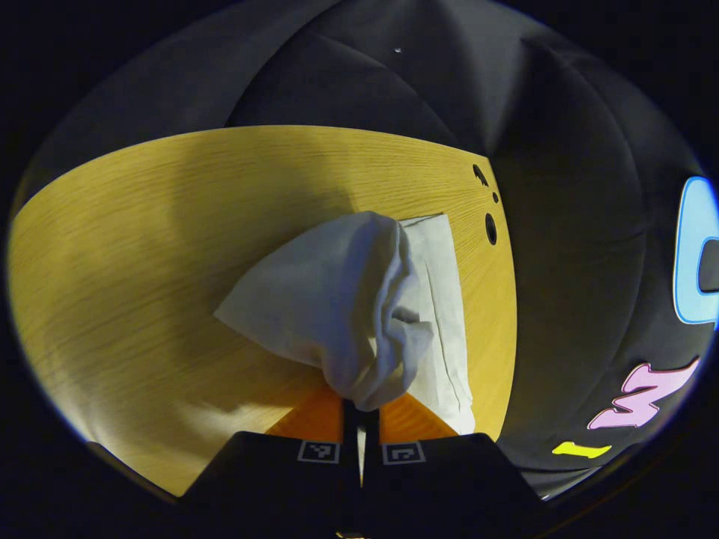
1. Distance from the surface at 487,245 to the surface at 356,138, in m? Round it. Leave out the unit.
0.27
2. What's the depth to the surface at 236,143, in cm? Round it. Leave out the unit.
9
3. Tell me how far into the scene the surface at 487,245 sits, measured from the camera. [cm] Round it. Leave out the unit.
33
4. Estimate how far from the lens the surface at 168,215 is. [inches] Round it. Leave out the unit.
3
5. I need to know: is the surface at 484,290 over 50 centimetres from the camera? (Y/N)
N
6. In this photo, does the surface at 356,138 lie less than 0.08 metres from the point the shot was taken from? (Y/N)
N
